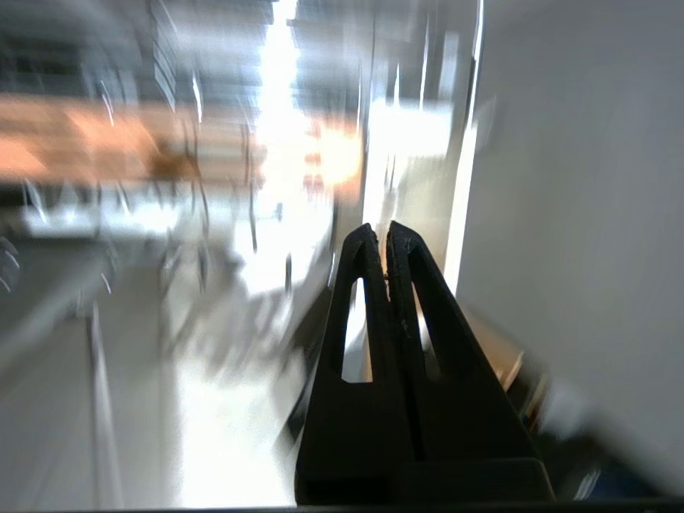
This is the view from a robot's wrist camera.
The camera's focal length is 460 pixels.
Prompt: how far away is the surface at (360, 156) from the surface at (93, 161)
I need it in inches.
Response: 7.5

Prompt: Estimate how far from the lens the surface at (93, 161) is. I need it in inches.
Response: 12.9

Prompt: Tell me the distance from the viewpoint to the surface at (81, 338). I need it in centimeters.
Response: 46.8

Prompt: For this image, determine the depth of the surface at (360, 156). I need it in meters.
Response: 0.357

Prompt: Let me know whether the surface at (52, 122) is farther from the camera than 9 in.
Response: yep

